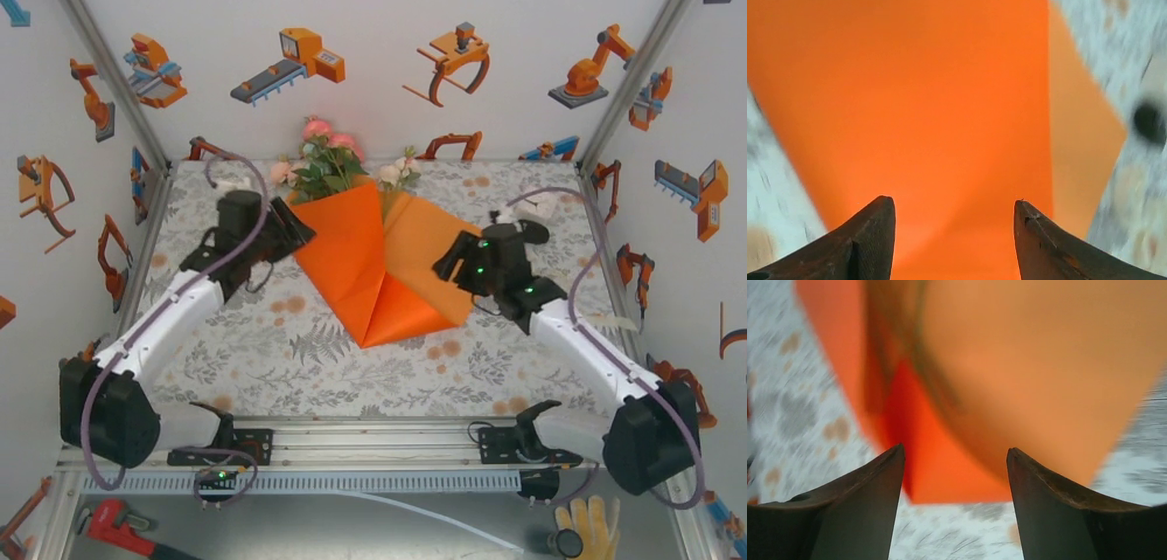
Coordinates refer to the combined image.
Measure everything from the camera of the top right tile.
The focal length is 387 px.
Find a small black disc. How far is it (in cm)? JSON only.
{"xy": [1149, 121], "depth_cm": 60.0}
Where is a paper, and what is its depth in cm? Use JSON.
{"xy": [915, 67], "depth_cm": 30.2}
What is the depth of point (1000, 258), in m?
0.34
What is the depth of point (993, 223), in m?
0.33
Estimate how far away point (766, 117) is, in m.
0.29
